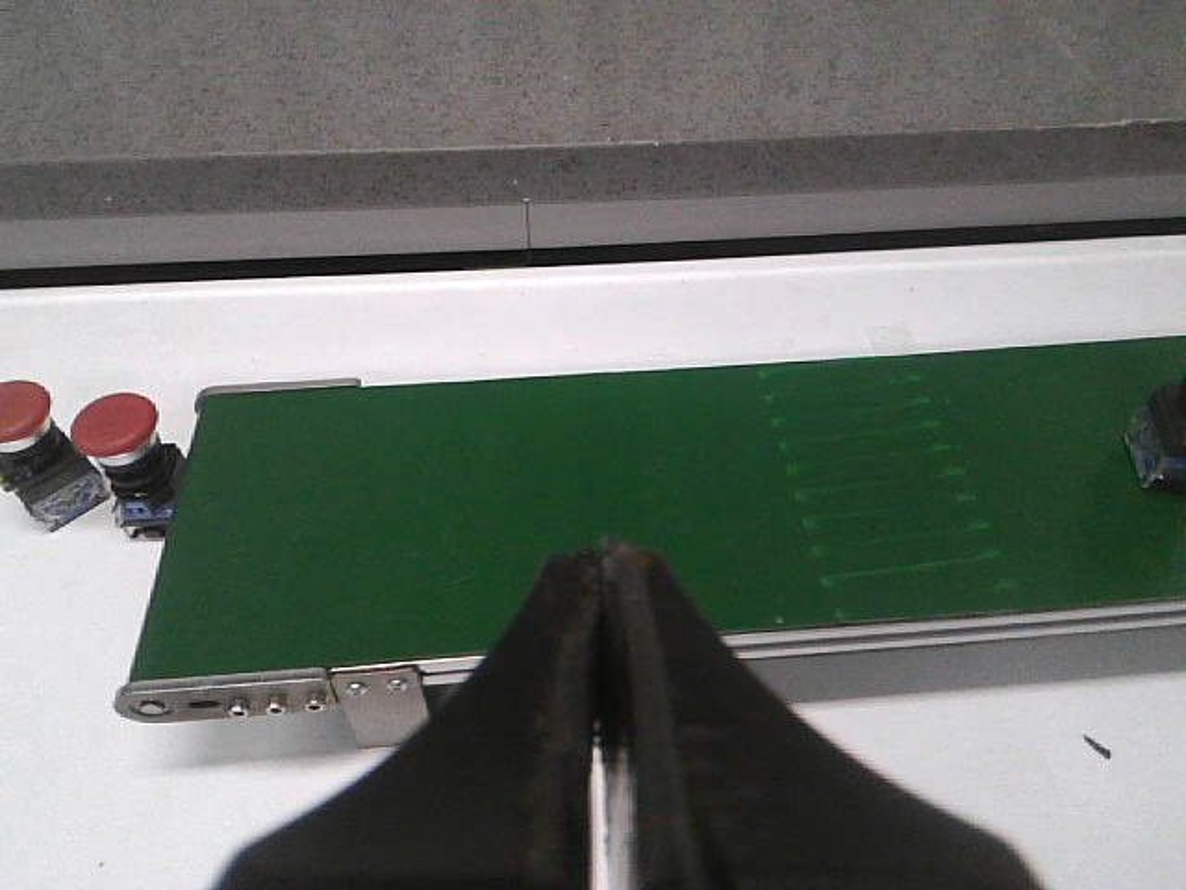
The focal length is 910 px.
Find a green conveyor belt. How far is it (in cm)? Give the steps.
Location: (377, 523)
Edges: (168, 538), (1132, 470)
Span in the image = √((1132 - 168)² + (538 - 470)²) = 966 px
Actual span ≈ 42.5 cm
Distance from the camera = focal length · actual span / span in the image = 910 · 42.5 / 966 = 40.0 cm
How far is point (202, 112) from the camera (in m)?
0.561
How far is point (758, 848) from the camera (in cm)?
5.7
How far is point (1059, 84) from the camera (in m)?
0.595
